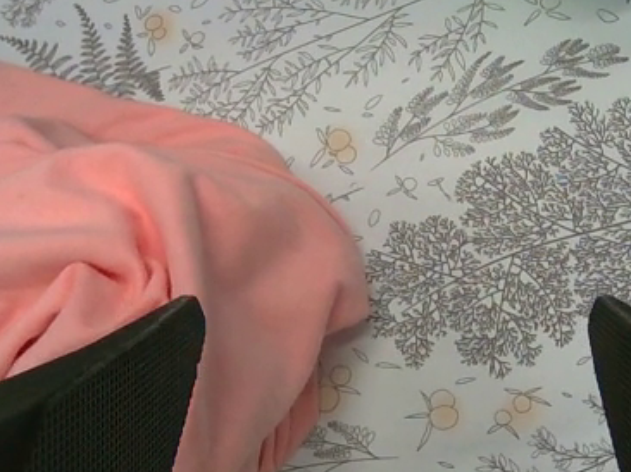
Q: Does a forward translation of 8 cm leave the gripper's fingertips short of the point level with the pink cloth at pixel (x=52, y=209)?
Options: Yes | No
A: No
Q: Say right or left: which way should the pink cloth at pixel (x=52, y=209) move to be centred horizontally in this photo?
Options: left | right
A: right
